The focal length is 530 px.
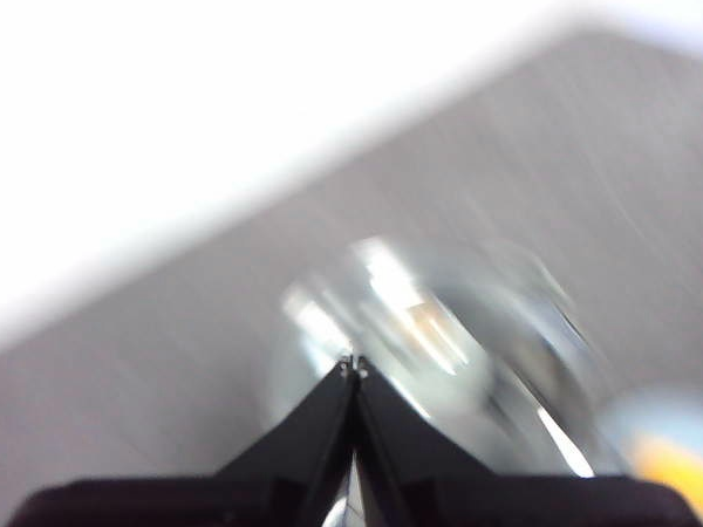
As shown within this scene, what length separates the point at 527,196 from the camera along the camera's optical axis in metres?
0.687

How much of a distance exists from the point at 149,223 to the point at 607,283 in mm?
594

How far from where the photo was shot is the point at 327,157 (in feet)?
2.607

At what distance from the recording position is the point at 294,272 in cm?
65.2

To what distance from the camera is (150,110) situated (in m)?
0.687

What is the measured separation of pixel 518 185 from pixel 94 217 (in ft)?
1.864

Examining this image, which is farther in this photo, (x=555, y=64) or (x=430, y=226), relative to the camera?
(x=555, y=64)

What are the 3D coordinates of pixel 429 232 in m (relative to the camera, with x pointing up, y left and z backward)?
(0.039, -0.098, -0.671)

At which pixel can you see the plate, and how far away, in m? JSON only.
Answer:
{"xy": [661, 424], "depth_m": 0.459}

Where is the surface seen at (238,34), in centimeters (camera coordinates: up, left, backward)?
(29.9, 14.7, -69.8)

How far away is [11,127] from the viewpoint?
604 mm

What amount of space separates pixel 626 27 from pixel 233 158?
70.0 cm

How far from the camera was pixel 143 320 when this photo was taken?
0.634 meters

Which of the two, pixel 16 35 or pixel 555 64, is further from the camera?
pixel 555 64

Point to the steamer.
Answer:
(439, 348)

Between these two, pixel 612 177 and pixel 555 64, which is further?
pixel 555 64

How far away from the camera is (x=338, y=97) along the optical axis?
0.854m

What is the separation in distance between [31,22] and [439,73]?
59.4 cm

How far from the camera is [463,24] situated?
3.050 ft
